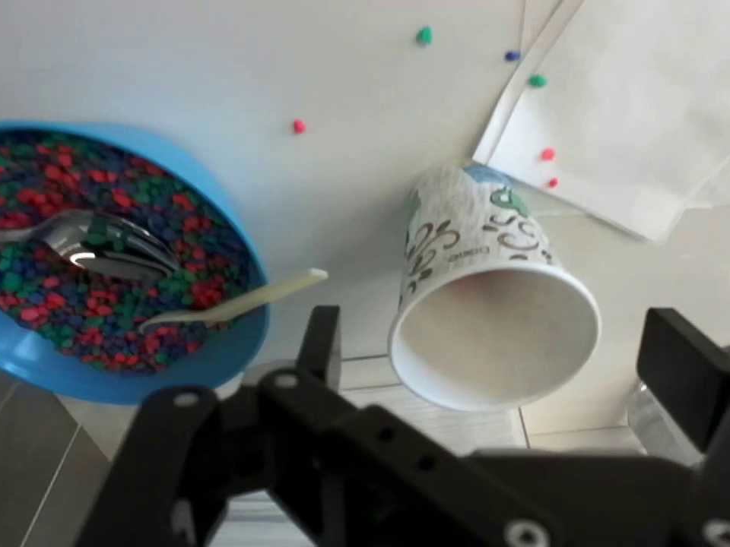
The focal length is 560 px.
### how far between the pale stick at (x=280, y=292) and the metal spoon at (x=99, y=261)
approximately 10.5 cm

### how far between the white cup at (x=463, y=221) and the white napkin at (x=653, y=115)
approximately 12.8 cm

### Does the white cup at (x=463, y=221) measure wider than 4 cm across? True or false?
true

